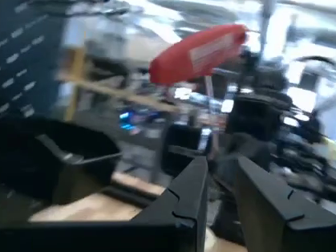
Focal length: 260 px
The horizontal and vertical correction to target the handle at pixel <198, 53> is 12 millimetres to the left and 43 millimetres up.
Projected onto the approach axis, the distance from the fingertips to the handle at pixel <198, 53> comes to 69 millimetres.
